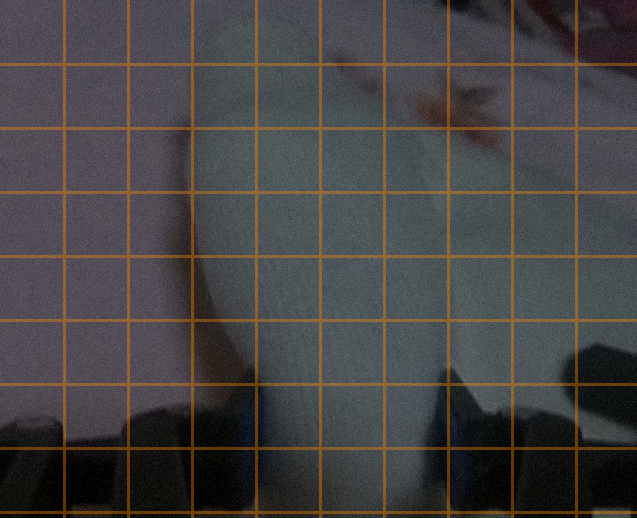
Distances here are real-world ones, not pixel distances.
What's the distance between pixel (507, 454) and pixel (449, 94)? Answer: 33.0 centimetres
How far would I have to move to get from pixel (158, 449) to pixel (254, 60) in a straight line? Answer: 15.1 centimetres
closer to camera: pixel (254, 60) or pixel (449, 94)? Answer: Pixel (254, 60)
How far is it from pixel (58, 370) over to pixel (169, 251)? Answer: 6.9 centimetres
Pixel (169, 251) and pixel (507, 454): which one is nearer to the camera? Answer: Pixel (507, 454)
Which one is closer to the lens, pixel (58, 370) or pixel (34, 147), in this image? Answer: Pixel (58, 370)
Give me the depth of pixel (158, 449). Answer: 9.4 centimetres
